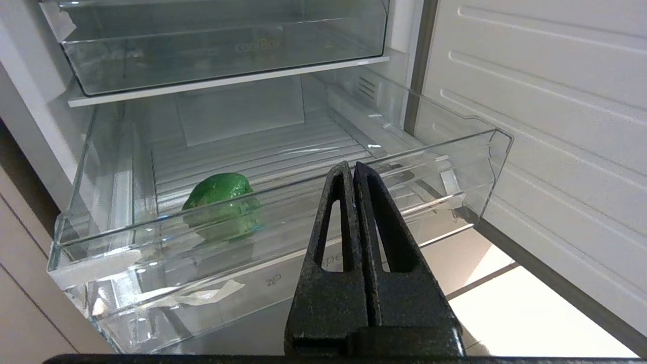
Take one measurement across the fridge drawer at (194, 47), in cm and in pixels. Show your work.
Physical span ≈ 38.1 cm
Edge pixels: (62, 47), (383, 47)
Span in pixels = 383 − 62 = 321 px
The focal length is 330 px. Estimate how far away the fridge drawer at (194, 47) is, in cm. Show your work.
Depth = focal length × physical span ÷ span in pixels = 330 × 38.1 ÷ 321 = 39.2 cm
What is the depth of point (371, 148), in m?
0.537
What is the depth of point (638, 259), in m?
0.294
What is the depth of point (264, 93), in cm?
56.8
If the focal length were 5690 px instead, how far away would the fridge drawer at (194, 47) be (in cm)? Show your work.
Depth = focal length × physical span ÷ span in pixels = 5690 × 38.1 ÷ 321 = 675.4 cm
